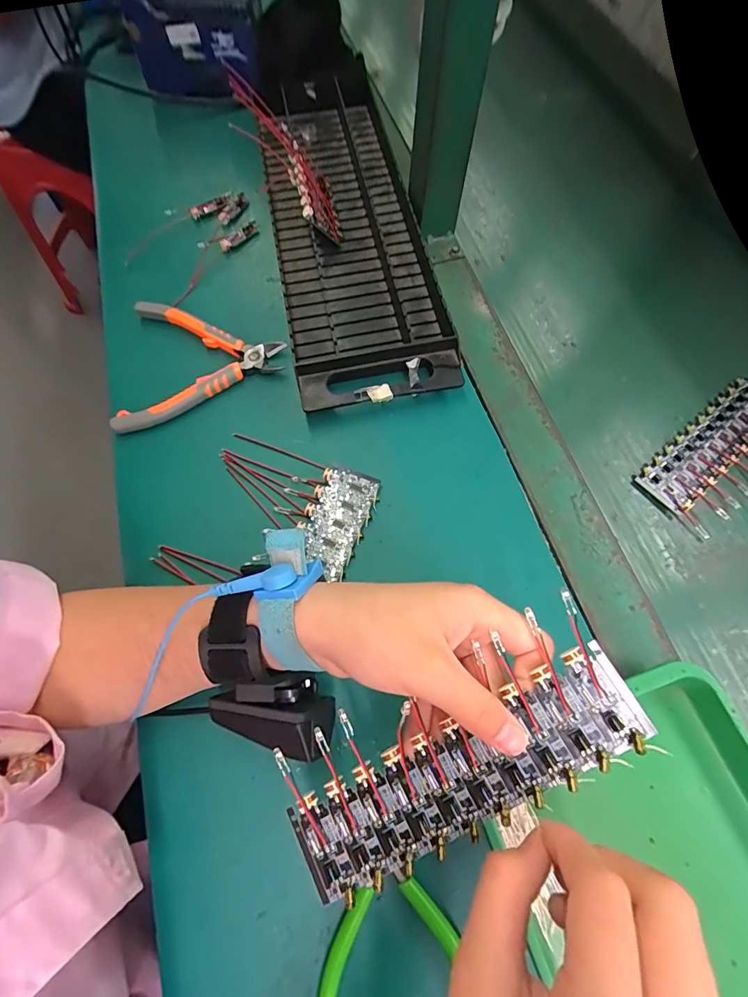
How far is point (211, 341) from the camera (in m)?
0.371
